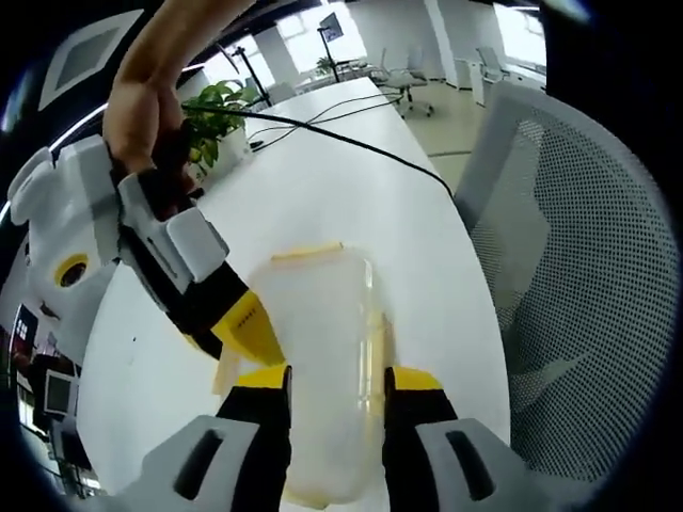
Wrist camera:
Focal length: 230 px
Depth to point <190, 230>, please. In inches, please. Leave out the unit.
3.2
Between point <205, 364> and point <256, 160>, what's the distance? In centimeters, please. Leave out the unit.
56.7
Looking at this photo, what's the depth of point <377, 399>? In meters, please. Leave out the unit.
0.161
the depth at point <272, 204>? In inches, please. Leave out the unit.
15.3
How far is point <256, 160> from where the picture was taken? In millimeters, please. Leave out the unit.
589
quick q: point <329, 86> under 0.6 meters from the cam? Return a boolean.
false
